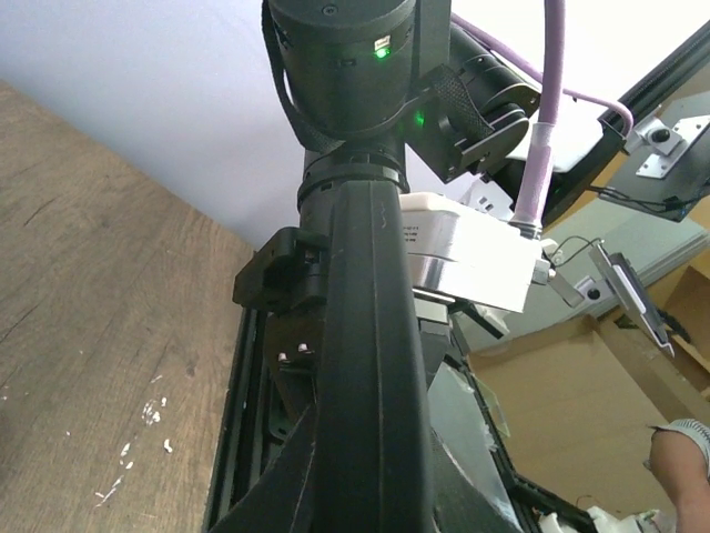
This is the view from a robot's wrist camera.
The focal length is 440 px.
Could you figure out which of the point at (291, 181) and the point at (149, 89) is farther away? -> The point at (291, 181)
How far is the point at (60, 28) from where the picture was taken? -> 587 millimeters
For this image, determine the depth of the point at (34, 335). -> 358 millimeters
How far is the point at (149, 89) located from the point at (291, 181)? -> 249 millimeters
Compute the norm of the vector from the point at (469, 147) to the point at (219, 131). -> 549 millimeters
